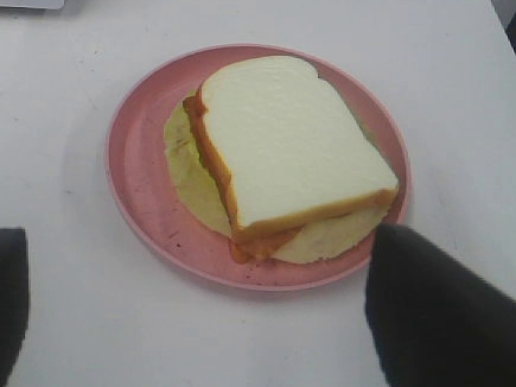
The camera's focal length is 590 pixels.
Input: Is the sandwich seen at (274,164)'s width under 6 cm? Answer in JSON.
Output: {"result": false}
